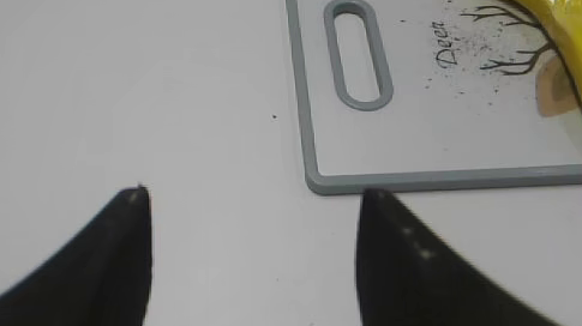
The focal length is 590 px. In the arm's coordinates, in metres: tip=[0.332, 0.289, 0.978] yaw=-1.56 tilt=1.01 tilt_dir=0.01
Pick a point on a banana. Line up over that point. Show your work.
Banana: pixel (567, 7)
Spot straight below the gripper: below the picture
Gap right in the picture ≈ 0.222 m
Gap up in the picture ≈ 0.246 m
Picture right, in the arm's axes = (cos(yaw), sin(yaw)) = (cos(-1.56), sin(-1.56)) = (0.011, -1.000)
Picture up, in the arm's axes = (-sin(yaw), cos(yaw)) = (1.000, 0.011)
Move = gap right × picture right + gap up × picture up = 0.222 × (0.011, -1.000) + 0.246 × (1.000, 0.011) = (0.248, -0.219) m
Target = tip + move = (0.332, 0.289) + (0.248, -0.219) = (0.580, 0.070) m
Distance to move = √(0.248² + (-0.219)²) = 0.331 m
Lined up before the move (within 0.02 m)? 0.331 ≥ 0.02, so no
